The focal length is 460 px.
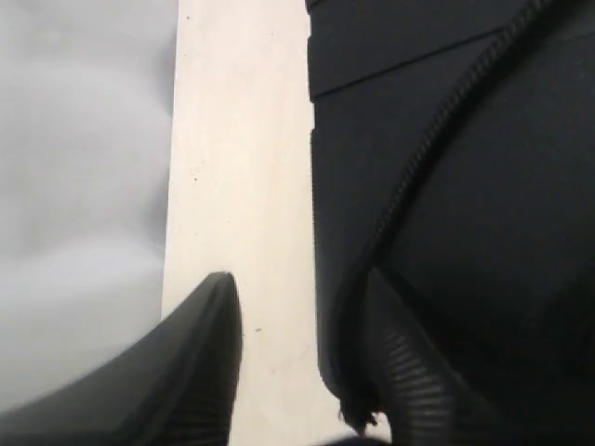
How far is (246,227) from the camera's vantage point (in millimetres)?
309

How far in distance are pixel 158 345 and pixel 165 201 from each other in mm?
337

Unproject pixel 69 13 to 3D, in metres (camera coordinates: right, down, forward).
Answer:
(-0.171, -0.142, 0.349)

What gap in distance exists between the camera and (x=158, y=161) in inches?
15.66

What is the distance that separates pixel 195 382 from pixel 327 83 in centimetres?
12.7

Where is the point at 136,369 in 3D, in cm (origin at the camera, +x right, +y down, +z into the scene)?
(-2.5, 2.6, 7.2)

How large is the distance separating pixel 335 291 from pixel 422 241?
1.50 inches

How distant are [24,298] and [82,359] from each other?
64 mm

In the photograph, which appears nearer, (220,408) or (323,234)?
(220,408)

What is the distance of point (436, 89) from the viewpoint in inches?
5.56

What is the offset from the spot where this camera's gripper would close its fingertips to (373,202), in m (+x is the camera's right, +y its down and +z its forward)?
(0.024, -0.032, 0.034)

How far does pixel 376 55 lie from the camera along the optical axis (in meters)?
0.16

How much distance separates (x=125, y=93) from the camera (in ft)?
1.24

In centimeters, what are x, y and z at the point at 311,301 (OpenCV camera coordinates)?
(0.9, 5.6, 25.9)

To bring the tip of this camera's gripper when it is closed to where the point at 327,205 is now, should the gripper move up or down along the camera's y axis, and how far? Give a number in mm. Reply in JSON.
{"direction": "up", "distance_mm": 30}

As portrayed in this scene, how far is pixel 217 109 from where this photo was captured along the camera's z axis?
0.35 meters

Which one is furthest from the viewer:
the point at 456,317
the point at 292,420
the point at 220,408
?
the point at 292,420

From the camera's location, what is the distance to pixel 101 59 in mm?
366

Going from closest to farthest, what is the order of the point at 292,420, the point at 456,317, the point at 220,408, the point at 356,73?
the point at 220,408
the point at 456,317
the point at 356,73
the point at 292,420

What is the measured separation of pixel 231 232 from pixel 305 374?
0.363ft

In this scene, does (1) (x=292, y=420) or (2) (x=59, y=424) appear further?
(1) (x=292, y=420)

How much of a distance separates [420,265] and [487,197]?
0.03 metres

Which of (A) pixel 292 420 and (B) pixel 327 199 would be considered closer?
(B) pixel 327 199

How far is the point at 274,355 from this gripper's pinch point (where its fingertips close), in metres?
0.17

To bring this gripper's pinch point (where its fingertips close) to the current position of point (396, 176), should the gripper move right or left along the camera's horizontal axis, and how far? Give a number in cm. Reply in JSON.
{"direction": "right", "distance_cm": 3.1}

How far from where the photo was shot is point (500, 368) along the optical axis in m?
0.07

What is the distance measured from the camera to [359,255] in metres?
0.16
